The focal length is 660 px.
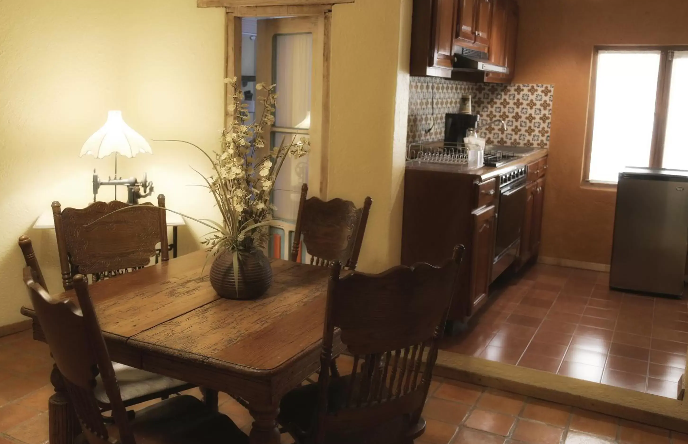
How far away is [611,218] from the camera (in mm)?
5728

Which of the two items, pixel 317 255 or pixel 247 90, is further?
pixel 247 90

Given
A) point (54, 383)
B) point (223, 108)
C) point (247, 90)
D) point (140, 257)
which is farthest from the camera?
point (247, 90)

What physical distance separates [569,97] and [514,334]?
259 centimetres

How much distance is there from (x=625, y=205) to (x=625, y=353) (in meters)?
1.61

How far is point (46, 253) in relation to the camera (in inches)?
164

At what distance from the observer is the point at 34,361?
3.63 m

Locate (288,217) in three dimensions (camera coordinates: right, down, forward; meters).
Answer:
(-0.38, -0.03, 4.47)

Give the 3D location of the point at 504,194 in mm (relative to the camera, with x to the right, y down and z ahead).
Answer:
(1088, -188, 4464)

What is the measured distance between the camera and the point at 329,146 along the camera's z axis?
3953mm

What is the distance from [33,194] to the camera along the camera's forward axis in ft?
13.2

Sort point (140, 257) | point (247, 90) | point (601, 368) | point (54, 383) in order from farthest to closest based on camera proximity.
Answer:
1. point (247, 90)
2. point (601, 368)
3. point (140, 257)
4. point (54, 383)

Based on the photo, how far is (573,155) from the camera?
5.80 metres

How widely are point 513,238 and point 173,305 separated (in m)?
3.21

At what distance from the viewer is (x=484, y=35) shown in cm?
480

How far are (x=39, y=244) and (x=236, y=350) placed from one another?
2.70 metres

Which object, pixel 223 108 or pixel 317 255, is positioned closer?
pixel 317 255

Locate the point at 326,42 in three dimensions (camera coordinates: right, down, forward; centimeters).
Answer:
(-10, -105, 387)

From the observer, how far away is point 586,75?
5.66m

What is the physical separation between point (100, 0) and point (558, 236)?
13.7 ft

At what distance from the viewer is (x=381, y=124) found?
12.4ft

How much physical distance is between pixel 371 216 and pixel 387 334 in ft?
6.72

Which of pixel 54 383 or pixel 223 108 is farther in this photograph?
pixel 223 108
